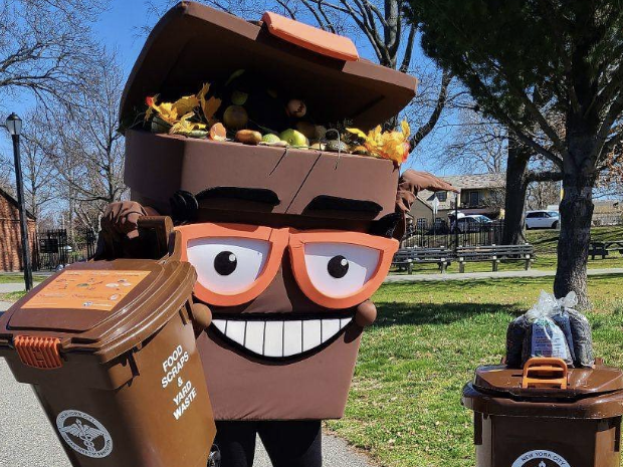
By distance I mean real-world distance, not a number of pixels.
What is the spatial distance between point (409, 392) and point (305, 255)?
10.6 ft

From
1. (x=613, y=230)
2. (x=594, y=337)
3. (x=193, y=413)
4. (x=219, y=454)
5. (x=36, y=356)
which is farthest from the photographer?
(x=613, y=230)

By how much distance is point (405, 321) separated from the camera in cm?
828

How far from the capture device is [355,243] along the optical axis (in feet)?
8.11

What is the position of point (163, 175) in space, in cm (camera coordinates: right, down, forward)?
(-56, -22, 228)

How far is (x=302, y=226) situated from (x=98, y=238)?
0.80 meters

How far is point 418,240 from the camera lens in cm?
2686

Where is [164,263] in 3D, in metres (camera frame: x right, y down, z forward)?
(-0.48, 0.10, 1.94)

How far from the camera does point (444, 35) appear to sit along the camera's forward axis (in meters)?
7.70

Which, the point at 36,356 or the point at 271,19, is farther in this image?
the point at 271,19

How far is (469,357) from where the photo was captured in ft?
20.1

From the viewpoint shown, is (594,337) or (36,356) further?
(594,337)

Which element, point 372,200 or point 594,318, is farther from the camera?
point 594,318

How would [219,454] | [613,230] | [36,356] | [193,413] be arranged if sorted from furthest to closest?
[613,230] > [219,454] > [193,413] > [36,356]

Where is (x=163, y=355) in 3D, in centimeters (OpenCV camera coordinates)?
(-46, 38, 185)

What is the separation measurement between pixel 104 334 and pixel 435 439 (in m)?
3.11

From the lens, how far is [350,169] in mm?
2370

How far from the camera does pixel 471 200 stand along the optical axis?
59587mm

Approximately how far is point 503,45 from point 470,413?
4751mm

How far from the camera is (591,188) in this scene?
7971mm

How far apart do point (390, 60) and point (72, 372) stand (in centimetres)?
1171

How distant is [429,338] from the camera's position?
280 inches

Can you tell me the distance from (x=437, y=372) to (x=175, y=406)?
169 inches
